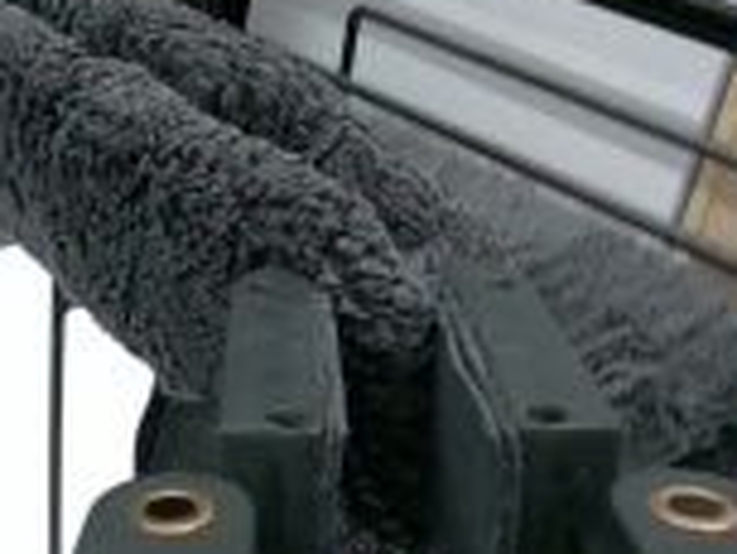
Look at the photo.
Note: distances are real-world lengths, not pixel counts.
line length the point at x=262, y=378 to the point at x=686, y=122 = 144 centimetres
the point at x=493, y=31 or the point at x=2, y=79 farther away = the point at x=493, y=31
the point at x=734, y=532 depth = 7 centimetres
range to the point at x=199, y=79 = 16 centimetres
